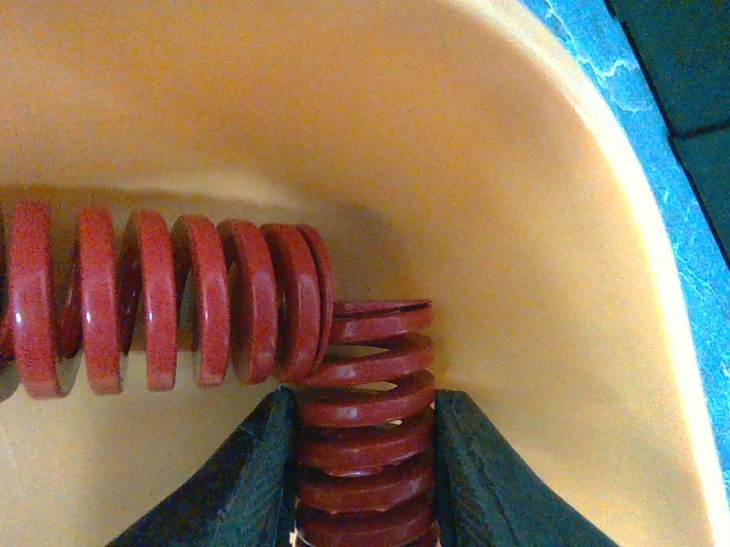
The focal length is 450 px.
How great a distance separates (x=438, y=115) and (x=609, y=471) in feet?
0.247

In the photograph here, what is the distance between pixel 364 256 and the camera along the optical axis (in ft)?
0.334

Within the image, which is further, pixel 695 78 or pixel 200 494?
pixel 695 78

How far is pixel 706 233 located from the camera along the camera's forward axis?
0.203m

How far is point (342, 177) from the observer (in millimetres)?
85

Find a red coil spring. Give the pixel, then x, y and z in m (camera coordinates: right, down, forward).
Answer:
(365, 433), at (-0.001, 0.027, 0.077)

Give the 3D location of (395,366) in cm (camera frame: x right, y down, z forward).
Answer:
(0.4, 1.5, 7.9)

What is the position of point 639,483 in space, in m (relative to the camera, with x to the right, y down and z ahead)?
(0.051, 0.039, 0.083)

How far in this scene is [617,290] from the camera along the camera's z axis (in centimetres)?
7.5

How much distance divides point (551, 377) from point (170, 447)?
0.251 feet

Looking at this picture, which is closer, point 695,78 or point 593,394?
point 593,394

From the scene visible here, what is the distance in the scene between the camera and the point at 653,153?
186 millimetres

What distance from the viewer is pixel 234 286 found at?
0.231 ft

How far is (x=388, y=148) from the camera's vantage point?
78mm

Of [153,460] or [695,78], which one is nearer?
[153,460]

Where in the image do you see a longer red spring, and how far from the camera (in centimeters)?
(171,299), 6.3 centimeters

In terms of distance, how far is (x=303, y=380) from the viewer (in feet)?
0.249

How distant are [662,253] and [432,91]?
44 mm

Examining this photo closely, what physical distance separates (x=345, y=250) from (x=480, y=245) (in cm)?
3.0
